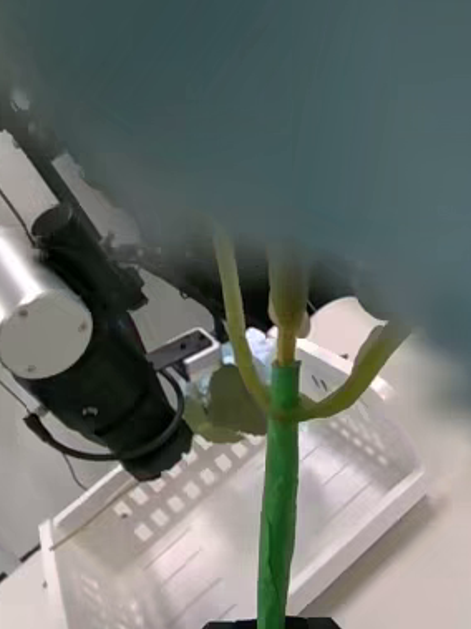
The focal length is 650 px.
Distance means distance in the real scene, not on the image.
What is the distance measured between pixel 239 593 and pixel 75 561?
193 mm

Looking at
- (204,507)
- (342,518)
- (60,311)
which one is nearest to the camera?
(60,311)

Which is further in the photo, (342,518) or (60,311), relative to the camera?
(342,518)

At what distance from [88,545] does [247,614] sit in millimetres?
236

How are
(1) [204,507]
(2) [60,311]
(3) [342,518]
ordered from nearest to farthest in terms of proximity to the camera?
(2) [60,311] → (3) [342,518] → (1) [204,507]

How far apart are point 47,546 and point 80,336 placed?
35.8cm

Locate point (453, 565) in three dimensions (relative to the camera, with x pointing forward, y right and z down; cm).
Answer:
(53.5, 18.2, 20.9)

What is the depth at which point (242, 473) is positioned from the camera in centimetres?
79.4

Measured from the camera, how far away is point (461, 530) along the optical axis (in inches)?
22.00

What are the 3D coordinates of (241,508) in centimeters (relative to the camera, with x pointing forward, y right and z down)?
(74.0, 0.7, 22.0)

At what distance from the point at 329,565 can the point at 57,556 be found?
0.29 meters

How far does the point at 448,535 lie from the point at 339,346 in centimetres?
39.7

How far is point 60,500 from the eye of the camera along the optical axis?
224.3 cm

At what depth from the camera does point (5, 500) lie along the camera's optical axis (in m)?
2.10

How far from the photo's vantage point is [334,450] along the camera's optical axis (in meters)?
0.73

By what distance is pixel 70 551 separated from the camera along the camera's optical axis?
0.72 meters

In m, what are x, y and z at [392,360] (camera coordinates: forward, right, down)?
(0.817, 0.198, 0.059)

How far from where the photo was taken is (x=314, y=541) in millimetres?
638

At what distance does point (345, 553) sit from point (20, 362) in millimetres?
328

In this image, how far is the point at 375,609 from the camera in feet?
1.78

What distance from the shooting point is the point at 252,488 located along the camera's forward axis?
758 mm

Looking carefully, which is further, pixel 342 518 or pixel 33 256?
pixel 342 518

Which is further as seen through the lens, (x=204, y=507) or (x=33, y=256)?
(x=204, y=507)
